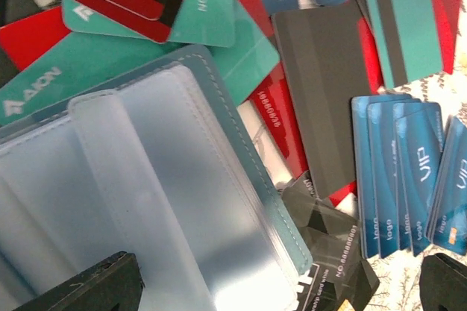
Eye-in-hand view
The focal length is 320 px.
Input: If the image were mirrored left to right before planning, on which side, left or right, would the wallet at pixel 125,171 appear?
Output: right
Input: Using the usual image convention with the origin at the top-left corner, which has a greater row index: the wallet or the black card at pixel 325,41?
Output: the wallet
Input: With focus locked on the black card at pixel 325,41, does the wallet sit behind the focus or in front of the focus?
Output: in front of the focus
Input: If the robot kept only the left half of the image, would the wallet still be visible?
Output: yes
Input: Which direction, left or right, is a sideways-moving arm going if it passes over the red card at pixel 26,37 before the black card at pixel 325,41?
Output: right
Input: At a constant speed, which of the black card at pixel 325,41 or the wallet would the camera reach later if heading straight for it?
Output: the black card
